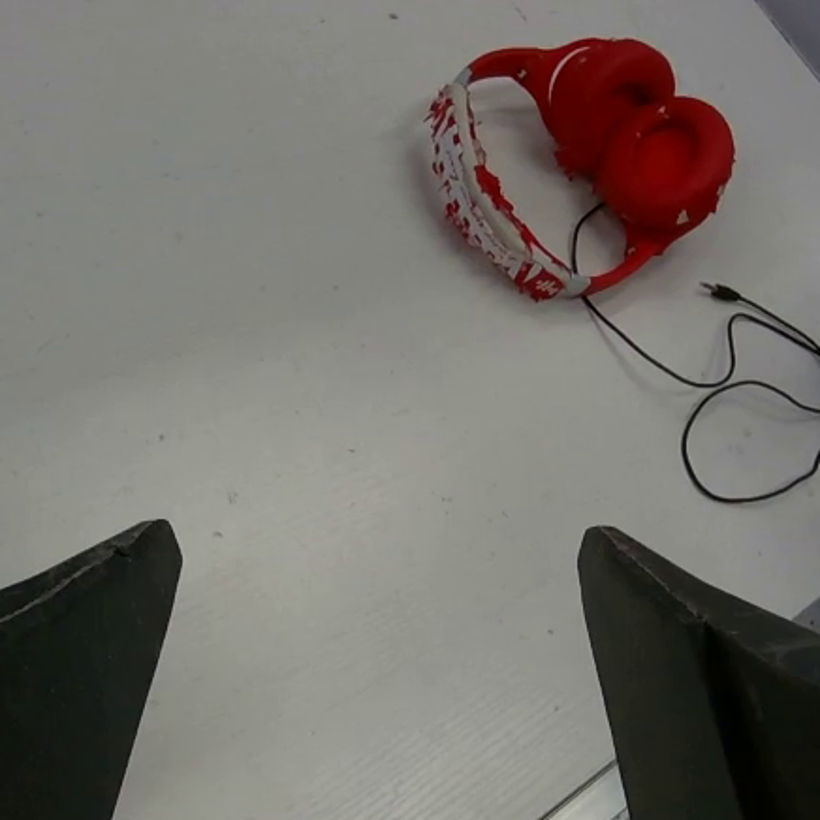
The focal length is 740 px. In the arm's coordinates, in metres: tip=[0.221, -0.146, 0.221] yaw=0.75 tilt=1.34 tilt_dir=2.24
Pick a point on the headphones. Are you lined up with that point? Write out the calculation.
Headphones: pixel (655, 149)
Where the gripper would land, going straight down: (243, 682)
Offset right in the picture ≈ 0.224 m
Offset up in the picture ≈ 0.336 m
Picture right, in the arm's axes = (cos(yaw), sin(yaw)) = (cos(0.75), sin(0.75)) = (0.732, 0.682)
Picture up, in the arm's axes = (-sin(yaw), cos(yaw)) = (-0.682, 0.732)
Move = offset right × picture right + offset up × picture up = 0.224 × (0.732, 0.682) + 0.336 × (-0.682, 0.732) = (-0.065, 0.399) m
New position = tip + move = (0.221, -0.146) + (-0.065, 0.399) = (0.156, 0.253) m
Distance to move = √((-0.065)² + 0.399²) = 0.404 m
Lined up (within 0.02 m)? 0.404 ≥ 0.02, so no
